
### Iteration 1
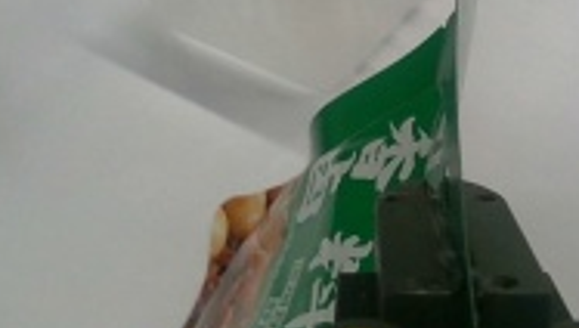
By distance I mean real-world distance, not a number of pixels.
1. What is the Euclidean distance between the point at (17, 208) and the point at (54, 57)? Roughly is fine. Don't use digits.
One hundred six millimetres
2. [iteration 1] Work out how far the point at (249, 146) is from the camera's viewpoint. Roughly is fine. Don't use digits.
Three hundred thirty-one millimetres

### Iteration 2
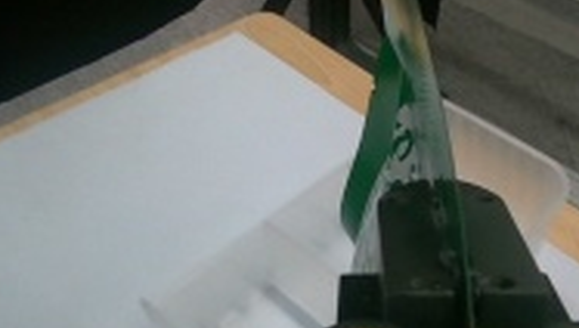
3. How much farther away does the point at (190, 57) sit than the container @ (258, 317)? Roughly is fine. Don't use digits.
Two hundred sixteen millimetres
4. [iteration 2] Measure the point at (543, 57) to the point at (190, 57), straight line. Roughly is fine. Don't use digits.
One thousand three hundred ten millimetres
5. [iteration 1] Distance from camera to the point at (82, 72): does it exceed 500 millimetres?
No
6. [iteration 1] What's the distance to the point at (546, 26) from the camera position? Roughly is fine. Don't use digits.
Three hundred thirty-eight millimetres
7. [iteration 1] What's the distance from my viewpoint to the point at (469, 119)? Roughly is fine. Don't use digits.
Three hundred eleven millimetres
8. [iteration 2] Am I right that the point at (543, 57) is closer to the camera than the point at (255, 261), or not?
No
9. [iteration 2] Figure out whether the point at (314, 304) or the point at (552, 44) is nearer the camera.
The point at (314, 304)
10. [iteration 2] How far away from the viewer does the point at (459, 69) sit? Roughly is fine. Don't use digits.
One thousand seven hundred five millimetres
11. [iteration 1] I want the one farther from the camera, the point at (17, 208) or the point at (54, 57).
The point at (54, 57)
